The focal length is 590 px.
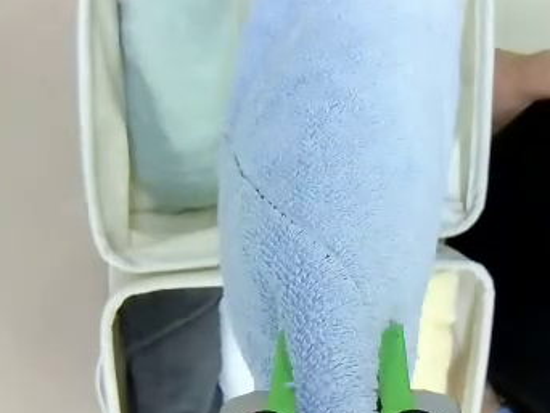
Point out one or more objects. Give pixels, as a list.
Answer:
- pale mint folded towel (180, 65)

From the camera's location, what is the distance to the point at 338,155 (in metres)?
0.13

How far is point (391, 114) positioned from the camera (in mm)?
134

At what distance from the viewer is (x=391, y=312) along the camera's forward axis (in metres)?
0.13

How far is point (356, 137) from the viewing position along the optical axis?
0.434ft

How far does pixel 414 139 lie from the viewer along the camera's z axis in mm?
135

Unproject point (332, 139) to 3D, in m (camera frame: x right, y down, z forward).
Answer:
(0.013, -0.015, 0.133)

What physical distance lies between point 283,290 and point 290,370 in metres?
0.02

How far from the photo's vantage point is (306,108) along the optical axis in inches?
5.38

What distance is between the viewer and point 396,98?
0.14 m

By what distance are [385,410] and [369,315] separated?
0.02m

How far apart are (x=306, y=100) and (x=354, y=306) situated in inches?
1.94

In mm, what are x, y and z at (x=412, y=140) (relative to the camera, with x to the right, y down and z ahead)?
(32, -16, 135)

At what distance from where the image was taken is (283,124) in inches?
5.46
